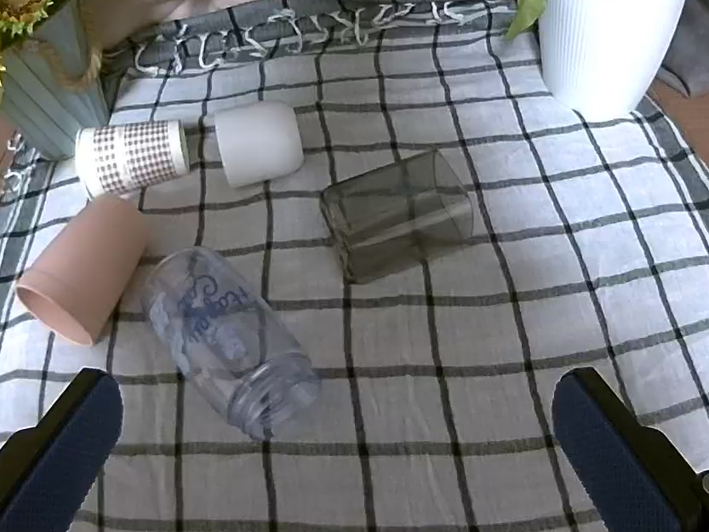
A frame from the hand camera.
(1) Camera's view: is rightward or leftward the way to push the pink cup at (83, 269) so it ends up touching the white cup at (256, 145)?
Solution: Rightward.
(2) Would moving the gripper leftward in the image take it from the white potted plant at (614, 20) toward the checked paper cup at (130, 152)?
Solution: Yes.
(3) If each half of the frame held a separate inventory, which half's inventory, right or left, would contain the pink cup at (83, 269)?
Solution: Left.
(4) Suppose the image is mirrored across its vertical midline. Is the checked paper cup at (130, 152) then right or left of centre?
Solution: Right.
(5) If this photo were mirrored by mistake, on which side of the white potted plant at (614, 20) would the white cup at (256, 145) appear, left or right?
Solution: Right.
